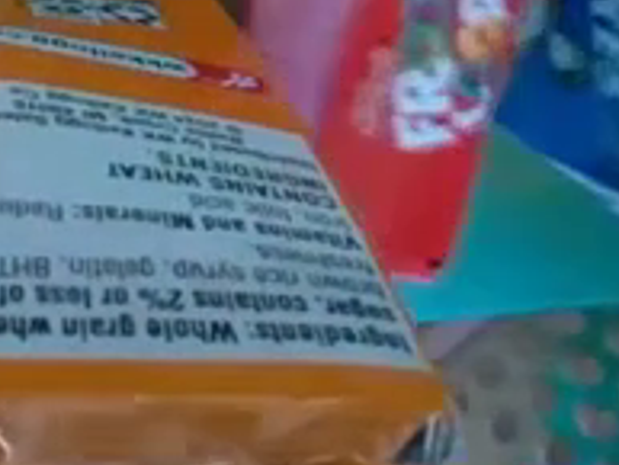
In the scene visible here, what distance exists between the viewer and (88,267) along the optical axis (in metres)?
0.077

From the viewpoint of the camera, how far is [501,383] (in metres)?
0.298

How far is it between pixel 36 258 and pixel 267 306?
0.058ft

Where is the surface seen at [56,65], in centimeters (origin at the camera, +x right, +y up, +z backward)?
(-2.5, 1.7, -10.2)

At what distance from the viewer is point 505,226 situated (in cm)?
24.0

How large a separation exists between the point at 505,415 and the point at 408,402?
0.732ft

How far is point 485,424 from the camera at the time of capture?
294 millimetres

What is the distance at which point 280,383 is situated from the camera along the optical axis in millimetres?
73

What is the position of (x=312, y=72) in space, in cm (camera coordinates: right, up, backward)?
(0.0, 2.2, -14.9)

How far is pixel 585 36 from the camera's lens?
19.7cm

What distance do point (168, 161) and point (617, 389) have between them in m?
0.208

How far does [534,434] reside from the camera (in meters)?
0.283

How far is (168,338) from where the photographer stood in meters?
0.073

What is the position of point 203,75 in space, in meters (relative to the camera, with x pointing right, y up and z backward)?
(-0.011, 0.016, -0.109)

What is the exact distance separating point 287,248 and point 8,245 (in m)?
0.022

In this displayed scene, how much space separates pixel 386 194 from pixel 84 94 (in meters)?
0.068

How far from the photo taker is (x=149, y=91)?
10.3 centimetres
